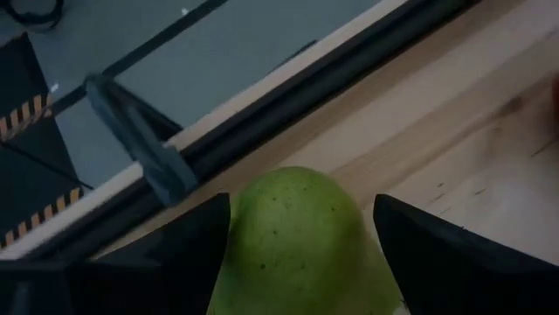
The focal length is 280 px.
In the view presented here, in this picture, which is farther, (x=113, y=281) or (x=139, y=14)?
(x=139, y=14)

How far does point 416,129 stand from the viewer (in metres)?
0.17

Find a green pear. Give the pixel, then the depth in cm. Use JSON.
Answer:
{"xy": [293, 236], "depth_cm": 9.7}

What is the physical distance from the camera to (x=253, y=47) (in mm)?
1234

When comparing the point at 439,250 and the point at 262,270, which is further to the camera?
the point at 262,270

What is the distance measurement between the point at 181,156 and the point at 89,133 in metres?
1.38

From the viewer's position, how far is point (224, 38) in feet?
4.18

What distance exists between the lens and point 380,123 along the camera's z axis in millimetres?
170

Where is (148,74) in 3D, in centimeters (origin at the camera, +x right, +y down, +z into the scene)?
(-61.0, -39.4, 129.0)

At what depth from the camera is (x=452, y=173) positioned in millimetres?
156

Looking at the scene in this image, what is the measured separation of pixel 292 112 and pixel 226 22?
4.277ft

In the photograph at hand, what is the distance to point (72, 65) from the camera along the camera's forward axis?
4.503ft

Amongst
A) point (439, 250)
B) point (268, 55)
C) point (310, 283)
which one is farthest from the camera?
point (268, 55)

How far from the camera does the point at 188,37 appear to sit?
1.31m

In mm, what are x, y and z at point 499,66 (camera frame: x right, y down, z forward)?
(130, -57, 167)

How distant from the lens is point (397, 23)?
17.0 centimetres

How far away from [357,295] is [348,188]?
0.07 metres

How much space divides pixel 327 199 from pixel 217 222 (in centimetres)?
4.0
